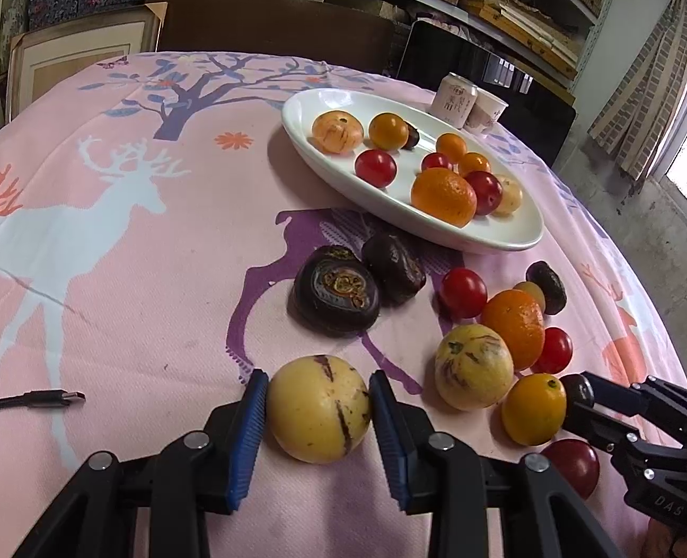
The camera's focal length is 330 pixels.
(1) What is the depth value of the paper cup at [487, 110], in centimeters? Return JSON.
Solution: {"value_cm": 48.0}
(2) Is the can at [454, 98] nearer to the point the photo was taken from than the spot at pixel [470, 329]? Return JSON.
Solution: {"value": false}
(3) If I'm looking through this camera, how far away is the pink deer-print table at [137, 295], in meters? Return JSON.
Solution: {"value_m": 0.133}
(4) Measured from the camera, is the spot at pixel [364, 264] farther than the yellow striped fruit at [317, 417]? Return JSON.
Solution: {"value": true}
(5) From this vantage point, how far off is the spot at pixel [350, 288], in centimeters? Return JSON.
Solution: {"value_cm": 15.2}
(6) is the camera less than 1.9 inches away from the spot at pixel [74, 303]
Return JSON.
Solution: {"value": false}
